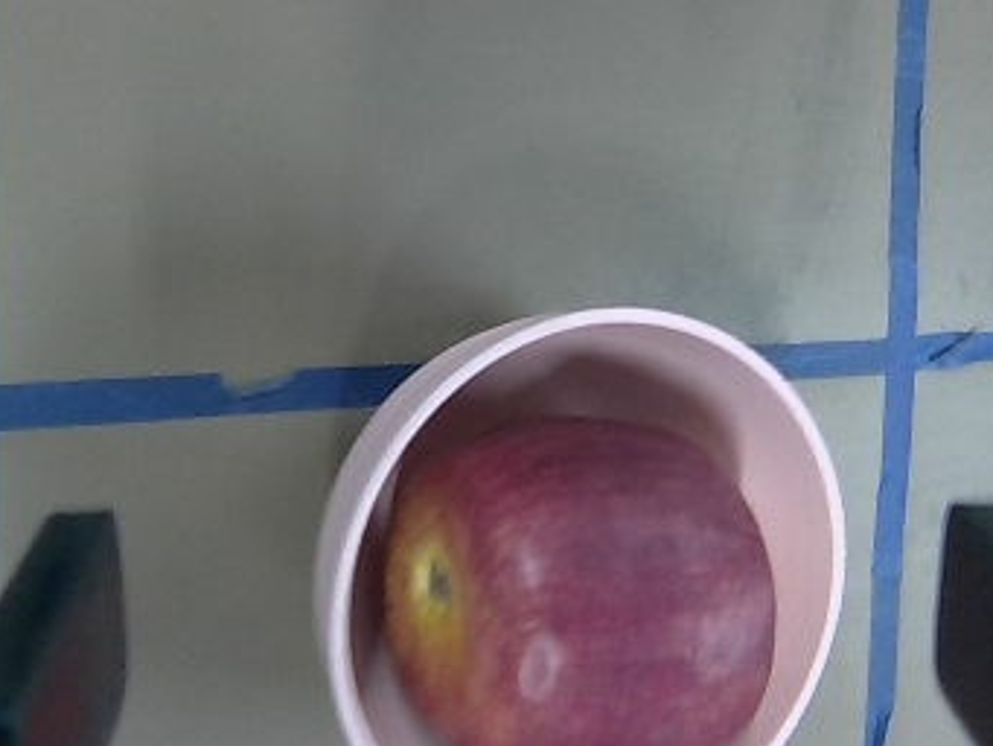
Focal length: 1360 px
Please give the horizontal and the vertical move that line up the jaws with the apple. (Unit: cm) Digits only. Count left and down as positive.
(-1.5, 4.8)
How far forward until the jaws are level with the bowl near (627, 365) in cm? Digits only.
14.6
How far does the arm still need to advance before the fingertips are even with the apple in cm? Digits only.
9.7
